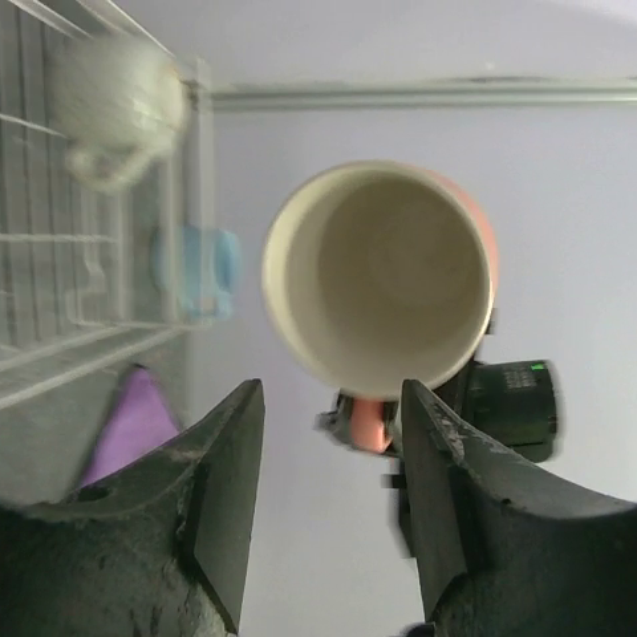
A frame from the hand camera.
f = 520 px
### In which direction and by how much should the end effector translate sideways to align with the cream cup at (118, 100)?
Left 16.2 cm

### how far ahead of the gripper tips is the cream cup at (118, 100) along its axis
29.6 cm

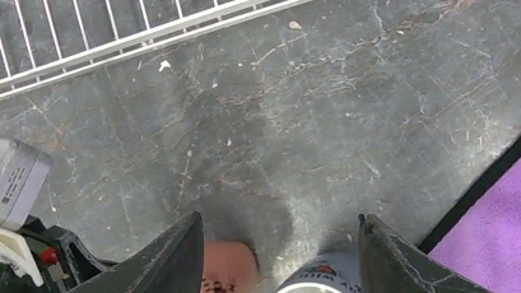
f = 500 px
### In which direction and by how much should the end effector translate sideways to align with the orange mug at (229, 275)?
Left 3.7 cm

### how far ahead of the gripper tips is the orange mug at (229, 275) along its axis
8.7 cm

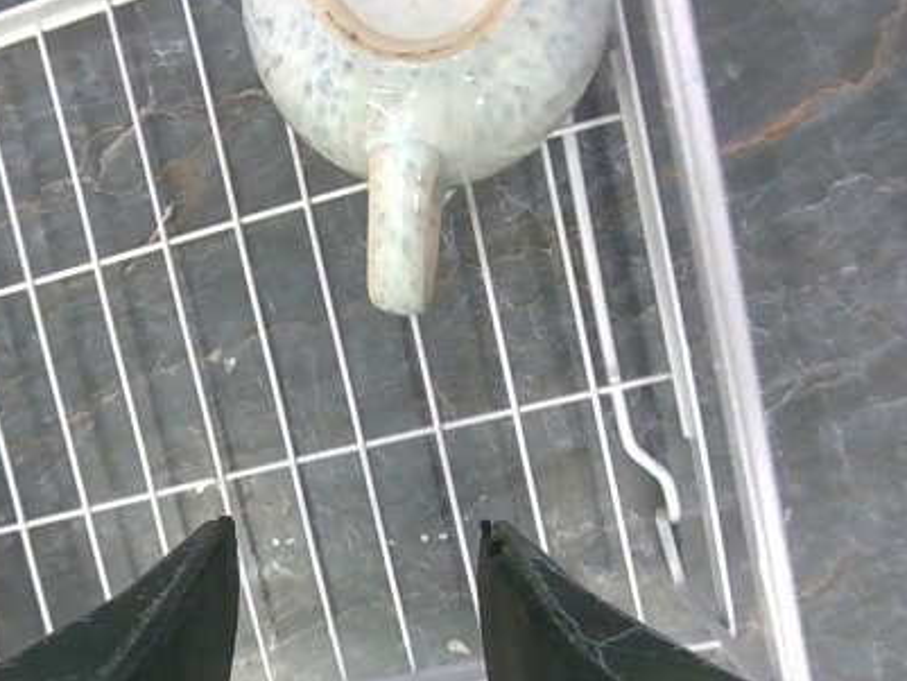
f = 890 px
### In which direction and by how much should the end effector translate sideways to align with the cream speckled mug at (424, 5)?
Right 1.5 cm

### how far ahead of the gripper tips is the cream speckled mug at (424, 5) along its axis
12.2 cm

